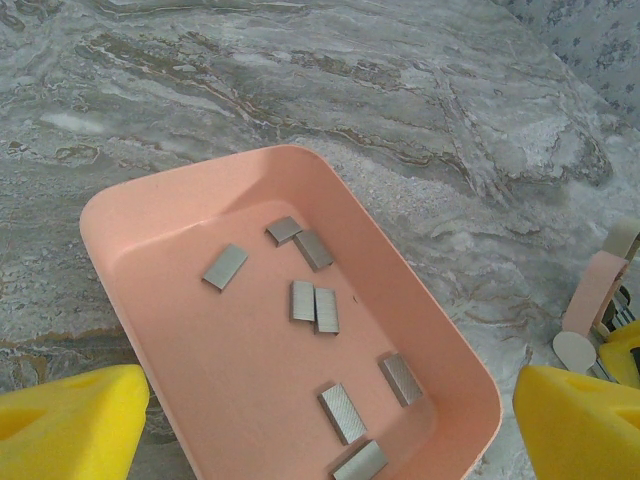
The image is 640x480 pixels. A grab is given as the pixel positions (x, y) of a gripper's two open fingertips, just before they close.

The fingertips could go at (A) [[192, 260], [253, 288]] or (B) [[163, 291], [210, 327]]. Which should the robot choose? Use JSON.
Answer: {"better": "A", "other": "misses"}

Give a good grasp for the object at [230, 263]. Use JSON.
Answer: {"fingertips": [[187, 300], [256, 242]]}

